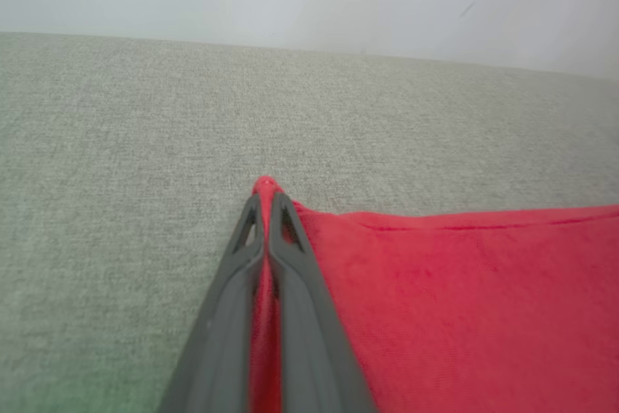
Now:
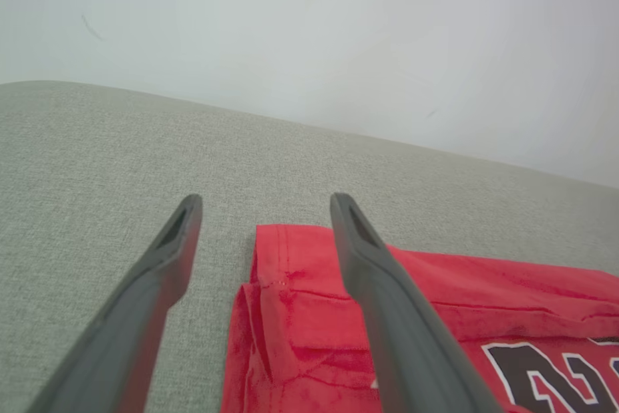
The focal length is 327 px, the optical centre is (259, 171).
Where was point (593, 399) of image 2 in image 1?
out of view
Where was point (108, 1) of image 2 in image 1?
out of view
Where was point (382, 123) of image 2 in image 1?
[400, 36]
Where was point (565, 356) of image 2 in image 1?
out of view
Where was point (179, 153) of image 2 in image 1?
[49, 157]
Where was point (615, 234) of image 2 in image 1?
out of view
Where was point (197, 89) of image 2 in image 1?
[127, 16]
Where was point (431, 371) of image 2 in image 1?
on the gripper
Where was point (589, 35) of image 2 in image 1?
out of view
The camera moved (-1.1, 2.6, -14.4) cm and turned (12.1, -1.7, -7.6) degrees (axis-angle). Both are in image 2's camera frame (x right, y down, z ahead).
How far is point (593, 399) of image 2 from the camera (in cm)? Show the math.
Match in image 1: out of view, so can't triangulate
Depth by eye ≈ 16.1 cm
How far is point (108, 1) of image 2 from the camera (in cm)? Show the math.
Match in image 1: out of view, so can't triangulate
Depth by eye ≈ 44.7 cm
